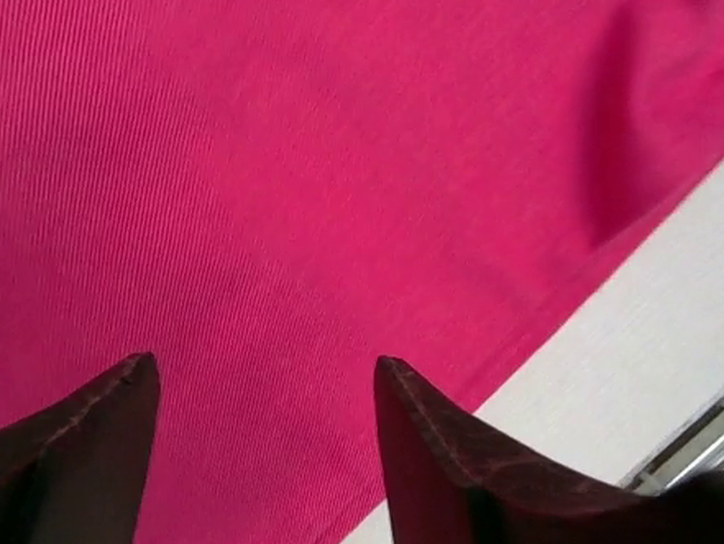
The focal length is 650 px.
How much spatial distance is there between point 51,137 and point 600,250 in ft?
0.638

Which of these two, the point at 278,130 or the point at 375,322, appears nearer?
the point at 278,130

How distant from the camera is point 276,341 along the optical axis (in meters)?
0.213

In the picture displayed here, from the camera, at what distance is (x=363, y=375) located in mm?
229

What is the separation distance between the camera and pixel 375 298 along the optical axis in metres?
0.220

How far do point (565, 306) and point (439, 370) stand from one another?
2.19 inches

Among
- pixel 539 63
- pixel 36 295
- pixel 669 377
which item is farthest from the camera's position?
pixel 669 377

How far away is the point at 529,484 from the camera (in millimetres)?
78

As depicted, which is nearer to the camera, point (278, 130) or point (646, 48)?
point (278, 130)

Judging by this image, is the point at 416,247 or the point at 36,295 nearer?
the point at 36,295

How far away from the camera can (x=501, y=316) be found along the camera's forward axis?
24.4 cm

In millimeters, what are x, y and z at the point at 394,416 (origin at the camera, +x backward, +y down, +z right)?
(-116, 26, 6)

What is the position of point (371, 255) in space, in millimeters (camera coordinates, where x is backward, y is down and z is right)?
(-214, -5, 3)

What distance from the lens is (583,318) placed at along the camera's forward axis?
0.261m

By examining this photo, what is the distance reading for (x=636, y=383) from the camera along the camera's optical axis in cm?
28.3

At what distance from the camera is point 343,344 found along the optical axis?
222 mm

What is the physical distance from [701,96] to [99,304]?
217 mm

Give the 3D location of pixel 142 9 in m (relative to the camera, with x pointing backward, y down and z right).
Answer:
(-0.171, -0.071, -0.060)

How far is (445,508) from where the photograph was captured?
7.8 centimetres

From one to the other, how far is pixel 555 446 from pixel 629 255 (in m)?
0.084

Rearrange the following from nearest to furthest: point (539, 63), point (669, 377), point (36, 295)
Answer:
1. point (36, 295)
2. point (539, 63)
3. point (669, 377)

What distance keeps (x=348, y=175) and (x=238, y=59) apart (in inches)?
1.89

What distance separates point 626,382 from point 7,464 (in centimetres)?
25.6
